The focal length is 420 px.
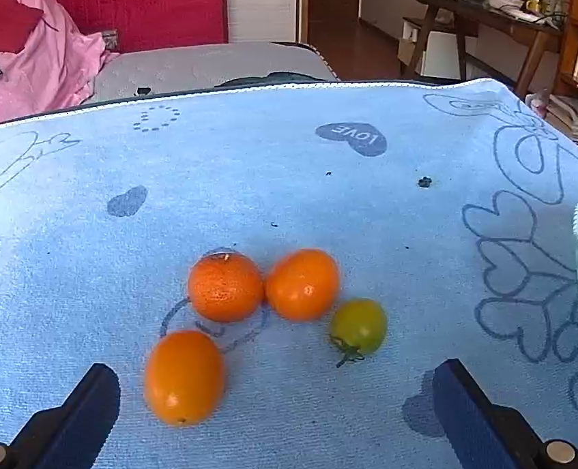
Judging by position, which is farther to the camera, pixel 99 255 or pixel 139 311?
pixel 99 255

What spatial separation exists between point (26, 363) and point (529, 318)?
28.8 centimetres

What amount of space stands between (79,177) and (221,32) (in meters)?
2.813

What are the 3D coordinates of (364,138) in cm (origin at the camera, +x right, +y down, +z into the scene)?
(7.2, -9.2, 38.9)

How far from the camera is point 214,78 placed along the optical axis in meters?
1.601

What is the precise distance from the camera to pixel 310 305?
0.210 meters

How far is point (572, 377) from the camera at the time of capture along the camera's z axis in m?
0.186

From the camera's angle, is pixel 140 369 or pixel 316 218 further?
pixel 316 218

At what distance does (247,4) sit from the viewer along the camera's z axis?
289.3 cm

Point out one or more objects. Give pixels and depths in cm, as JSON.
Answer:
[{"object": "desk", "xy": [485, 11], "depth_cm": 158.8}, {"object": "green tomato", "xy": [357, 326], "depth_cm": 19.5}, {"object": "bed", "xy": [189, 65], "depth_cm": 175.7}, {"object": "blue towel", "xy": [144, 182], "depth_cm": 32.2}]

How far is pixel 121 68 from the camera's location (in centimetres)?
179.3

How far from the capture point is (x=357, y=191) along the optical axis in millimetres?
317

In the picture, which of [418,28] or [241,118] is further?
[418,28]

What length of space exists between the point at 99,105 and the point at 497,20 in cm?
172.4

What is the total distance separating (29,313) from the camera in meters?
0.212

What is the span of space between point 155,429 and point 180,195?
0.607 ft

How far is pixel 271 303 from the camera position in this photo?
216 millimetres

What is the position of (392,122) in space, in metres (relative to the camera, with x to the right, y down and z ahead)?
(0.108, -0.118, 0.422)
